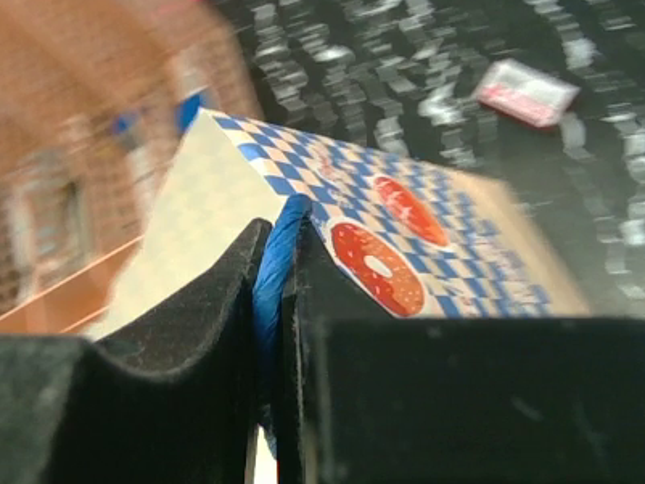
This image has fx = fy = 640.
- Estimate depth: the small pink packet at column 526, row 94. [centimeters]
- 52.8 cm.
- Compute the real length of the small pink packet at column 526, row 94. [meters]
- 0.073 m.
